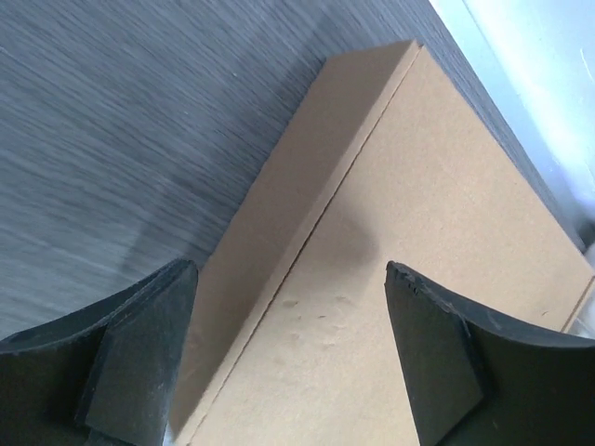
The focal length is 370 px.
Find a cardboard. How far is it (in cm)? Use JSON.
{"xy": [385, 171], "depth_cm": 14.7}
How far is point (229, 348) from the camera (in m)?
0.141
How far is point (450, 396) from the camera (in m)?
0.090
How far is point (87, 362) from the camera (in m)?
0.072
